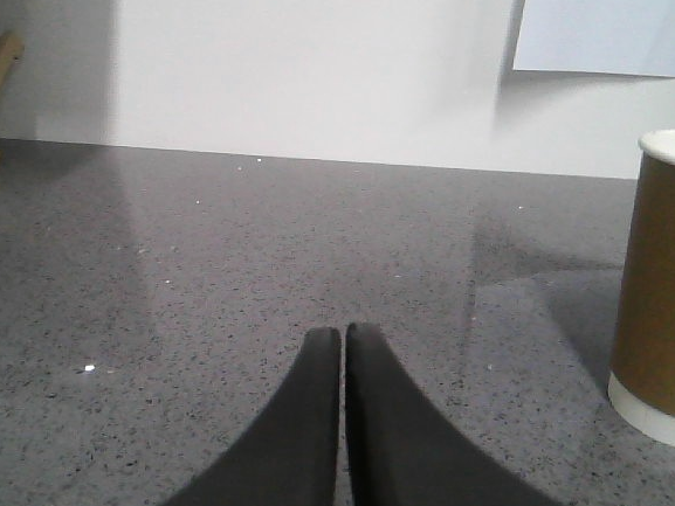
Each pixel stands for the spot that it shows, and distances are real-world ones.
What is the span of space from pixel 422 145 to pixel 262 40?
210mm

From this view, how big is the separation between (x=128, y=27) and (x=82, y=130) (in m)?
0.134

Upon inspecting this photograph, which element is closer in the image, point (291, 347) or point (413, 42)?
point (291, 347)

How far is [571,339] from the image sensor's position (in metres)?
0.340

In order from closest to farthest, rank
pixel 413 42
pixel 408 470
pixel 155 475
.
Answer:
pixel 408 470 < pixel 155 475 < pixel 413 42

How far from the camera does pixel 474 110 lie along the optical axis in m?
0.622

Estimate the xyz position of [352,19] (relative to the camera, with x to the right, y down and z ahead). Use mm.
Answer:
(16, -246, 595)

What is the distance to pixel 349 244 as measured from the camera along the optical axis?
17.55 inches

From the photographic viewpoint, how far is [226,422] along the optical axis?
26.5cm

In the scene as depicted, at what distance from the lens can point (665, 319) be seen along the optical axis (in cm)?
26.0

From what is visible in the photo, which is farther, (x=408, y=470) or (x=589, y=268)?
(x=589, y=268)

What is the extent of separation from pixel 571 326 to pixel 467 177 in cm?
30.8

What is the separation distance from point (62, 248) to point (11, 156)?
264mm

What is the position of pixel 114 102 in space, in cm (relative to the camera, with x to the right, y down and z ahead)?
(-25.5, -17.2, 65.3)

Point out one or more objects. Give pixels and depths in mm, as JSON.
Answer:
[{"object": "cup", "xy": [674, 291], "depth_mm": 254}]

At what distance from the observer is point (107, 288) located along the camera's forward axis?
368 millimetres

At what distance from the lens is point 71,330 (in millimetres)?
324

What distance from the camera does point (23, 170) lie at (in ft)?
1.879
